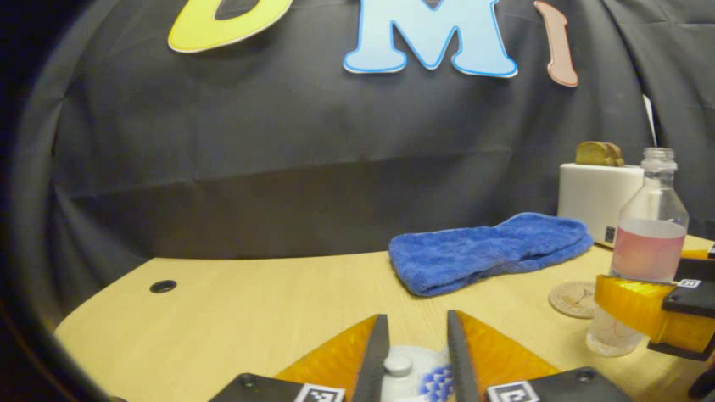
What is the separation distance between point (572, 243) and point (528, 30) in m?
0.595

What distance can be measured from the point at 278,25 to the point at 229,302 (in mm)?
575

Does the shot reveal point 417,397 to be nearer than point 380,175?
Yes

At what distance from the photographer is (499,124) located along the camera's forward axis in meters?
0.493

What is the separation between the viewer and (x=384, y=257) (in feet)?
1.661

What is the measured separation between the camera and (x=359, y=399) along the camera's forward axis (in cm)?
6.6

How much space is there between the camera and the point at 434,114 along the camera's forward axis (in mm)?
485

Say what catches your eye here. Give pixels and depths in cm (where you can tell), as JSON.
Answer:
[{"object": "round coaster", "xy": [573, 299]}, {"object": "folded blue towel", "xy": [485, 250], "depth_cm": 37.8}, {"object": "wooden table", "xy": [253, 318], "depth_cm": 30.2}, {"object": "bottle", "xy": [646, 242]}]

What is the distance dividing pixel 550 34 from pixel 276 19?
2.216 feet

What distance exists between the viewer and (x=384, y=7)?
43.8 centimetres

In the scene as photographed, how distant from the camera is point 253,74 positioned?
0.452 meters

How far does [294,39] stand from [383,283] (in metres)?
0.537

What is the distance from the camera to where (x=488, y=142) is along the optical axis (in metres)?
0.500

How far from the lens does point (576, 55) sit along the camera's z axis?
0.460 meters

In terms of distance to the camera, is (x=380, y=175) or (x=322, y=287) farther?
(x=380, y=175)

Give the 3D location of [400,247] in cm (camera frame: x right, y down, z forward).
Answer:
(7.2, 9.0, 45.1)

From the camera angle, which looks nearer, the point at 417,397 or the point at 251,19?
the point at 417,397

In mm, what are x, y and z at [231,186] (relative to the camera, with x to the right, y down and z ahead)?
(-249, -31, 488)
